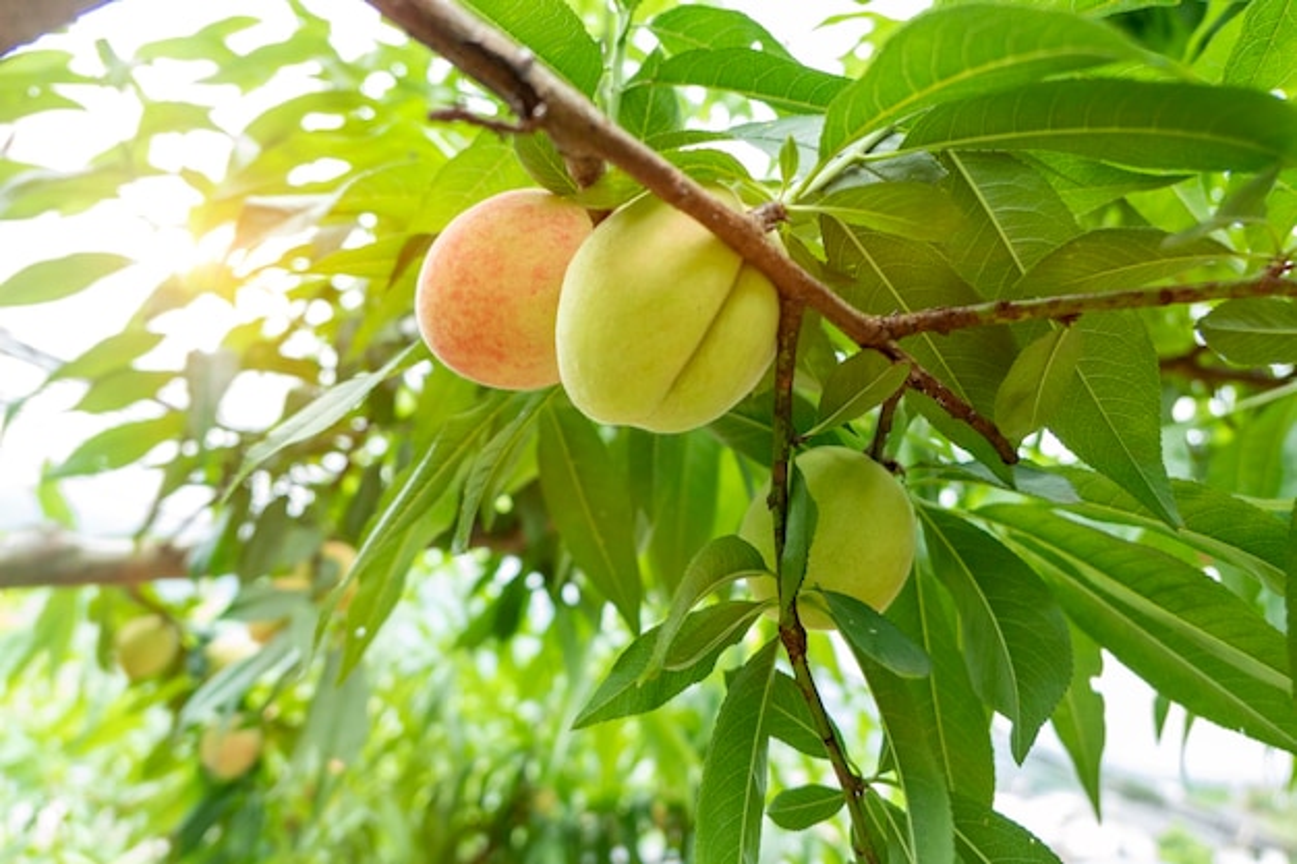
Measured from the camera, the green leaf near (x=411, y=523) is 553 mm away.
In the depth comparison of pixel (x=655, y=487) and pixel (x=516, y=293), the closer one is pixel (x=516, y=293).
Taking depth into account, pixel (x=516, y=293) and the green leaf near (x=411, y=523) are 107 mm apart.
